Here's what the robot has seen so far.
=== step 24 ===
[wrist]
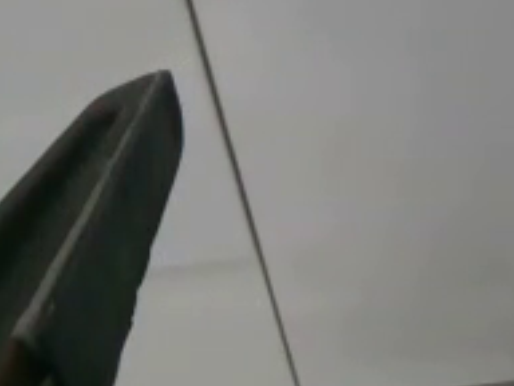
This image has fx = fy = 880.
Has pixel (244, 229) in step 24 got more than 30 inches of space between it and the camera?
no
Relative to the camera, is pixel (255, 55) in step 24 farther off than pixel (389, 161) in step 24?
no
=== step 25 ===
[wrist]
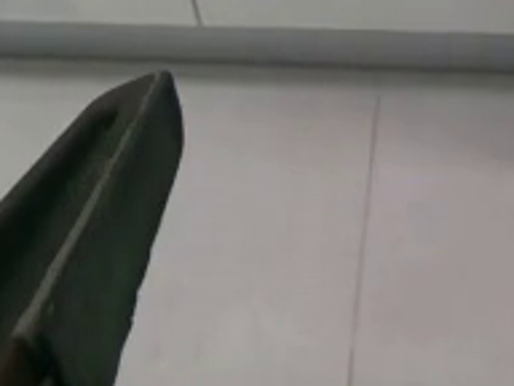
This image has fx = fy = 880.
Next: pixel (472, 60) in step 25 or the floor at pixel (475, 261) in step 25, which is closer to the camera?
floor at pixel (475, 261) in step 25
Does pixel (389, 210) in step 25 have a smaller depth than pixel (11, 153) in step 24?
no
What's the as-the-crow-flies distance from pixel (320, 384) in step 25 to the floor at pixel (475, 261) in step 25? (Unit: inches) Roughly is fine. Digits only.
7
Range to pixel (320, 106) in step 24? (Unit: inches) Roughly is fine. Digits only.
15
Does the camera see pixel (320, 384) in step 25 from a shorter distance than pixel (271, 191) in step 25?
yes
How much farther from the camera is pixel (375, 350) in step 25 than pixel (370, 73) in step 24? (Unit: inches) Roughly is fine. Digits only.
17
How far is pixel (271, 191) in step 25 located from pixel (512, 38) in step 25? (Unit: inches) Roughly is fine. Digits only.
12
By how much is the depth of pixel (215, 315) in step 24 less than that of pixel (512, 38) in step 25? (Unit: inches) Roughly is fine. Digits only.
15
